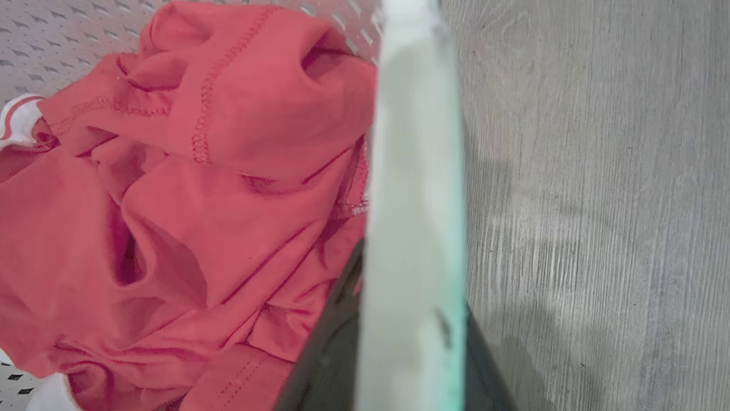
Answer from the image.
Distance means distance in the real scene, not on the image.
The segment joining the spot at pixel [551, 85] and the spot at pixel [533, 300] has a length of 8.3 inches.
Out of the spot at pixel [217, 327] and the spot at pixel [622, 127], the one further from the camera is the spot at pixel [622, 127].
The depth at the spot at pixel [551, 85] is 13.8 inches.
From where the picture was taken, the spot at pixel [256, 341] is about 6.2 inches away.
